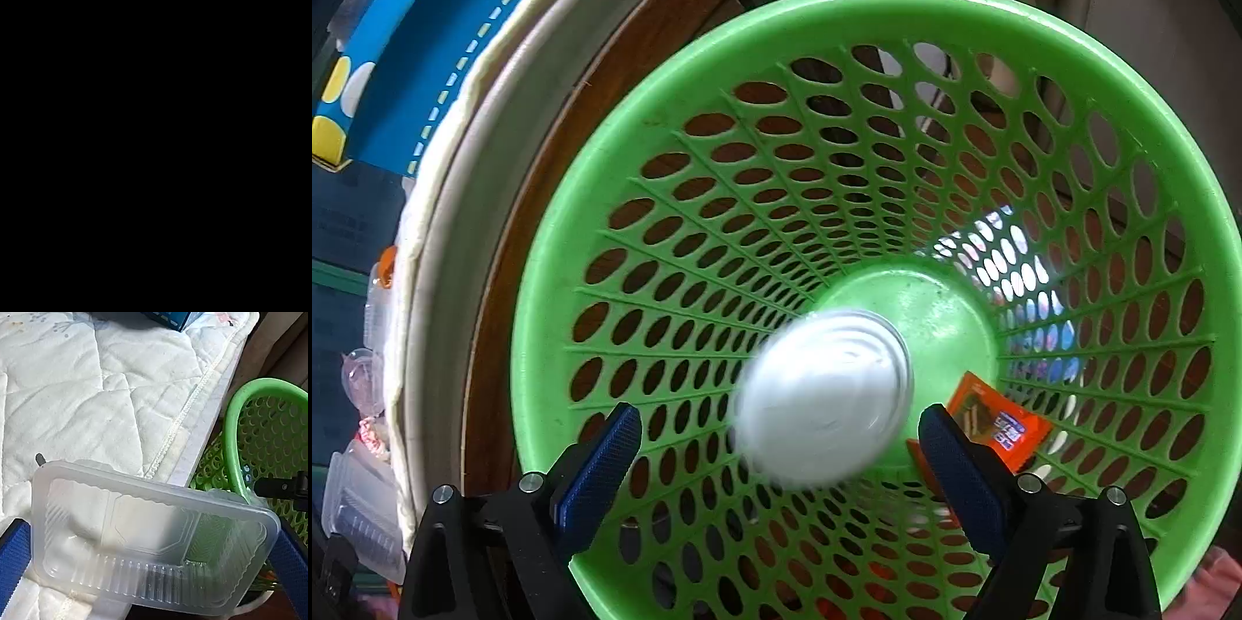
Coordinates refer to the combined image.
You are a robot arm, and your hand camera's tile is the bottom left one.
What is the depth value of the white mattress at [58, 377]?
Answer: 18.0 centimeters
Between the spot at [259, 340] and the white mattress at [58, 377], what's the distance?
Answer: 66.2 centimeters
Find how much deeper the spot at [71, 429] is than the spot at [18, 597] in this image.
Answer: 5.0 centimeters
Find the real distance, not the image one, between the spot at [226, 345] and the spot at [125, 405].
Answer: 12.7 centimeters
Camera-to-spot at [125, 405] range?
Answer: 18.4 centimeters
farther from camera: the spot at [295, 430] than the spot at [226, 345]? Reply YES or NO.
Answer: YES
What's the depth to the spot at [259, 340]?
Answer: 69.3 centimeters
